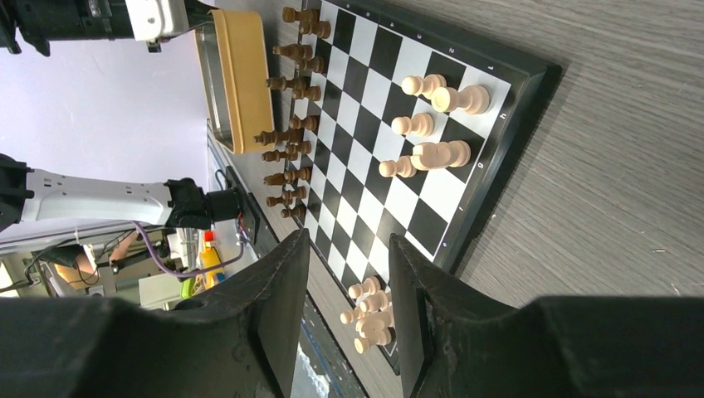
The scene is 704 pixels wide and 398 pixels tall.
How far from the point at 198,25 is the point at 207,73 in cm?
15.4

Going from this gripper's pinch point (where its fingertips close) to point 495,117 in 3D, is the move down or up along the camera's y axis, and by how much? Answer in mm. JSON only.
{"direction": "up", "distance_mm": 63}

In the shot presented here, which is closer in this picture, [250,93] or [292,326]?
[292,326]

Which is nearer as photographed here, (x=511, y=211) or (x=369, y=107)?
(x=511, y=211)

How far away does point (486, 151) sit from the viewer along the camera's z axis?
20.9 centimetres

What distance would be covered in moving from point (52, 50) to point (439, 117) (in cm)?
82.4

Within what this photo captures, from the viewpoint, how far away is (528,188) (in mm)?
208

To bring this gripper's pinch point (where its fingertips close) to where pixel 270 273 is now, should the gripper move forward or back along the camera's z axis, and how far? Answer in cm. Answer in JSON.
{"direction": "back", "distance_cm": 5.2}

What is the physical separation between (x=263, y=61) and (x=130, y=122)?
1.869 ft

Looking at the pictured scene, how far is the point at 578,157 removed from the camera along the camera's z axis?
7.17 inches

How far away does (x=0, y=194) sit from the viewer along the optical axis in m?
0.46

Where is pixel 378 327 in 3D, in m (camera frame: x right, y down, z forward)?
(0.020, 0.105, 0.296)

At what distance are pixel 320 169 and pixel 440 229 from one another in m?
0.18

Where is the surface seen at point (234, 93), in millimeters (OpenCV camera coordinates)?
(-149, -133, 446)

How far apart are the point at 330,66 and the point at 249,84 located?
0.16 m

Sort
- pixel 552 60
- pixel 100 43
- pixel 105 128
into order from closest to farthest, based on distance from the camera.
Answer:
pixel 552 60 → pixel 100 43 → pixel 105 128

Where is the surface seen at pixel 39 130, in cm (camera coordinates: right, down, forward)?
(-67.2, -14.8, 75.8)

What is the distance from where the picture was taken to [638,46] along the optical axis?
154 millimetres

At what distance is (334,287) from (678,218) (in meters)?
0.35

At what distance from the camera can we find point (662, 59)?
0.487 feet

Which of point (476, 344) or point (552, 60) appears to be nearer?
point (476, 344)

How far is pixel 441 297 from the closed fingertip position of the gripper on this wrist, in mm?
73

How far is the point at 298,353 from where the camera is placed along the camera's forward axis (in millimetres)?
583

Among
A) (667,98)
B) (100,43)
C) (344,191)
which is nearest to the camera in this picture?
(667,98)

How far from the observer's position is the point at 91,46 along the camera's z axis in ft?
2.35

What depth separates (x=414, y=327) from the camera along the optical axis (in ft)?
0.27

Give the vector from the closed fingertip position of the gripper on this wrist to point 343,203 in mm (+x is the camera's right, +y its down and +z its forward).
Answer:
(-8, -13, 211)
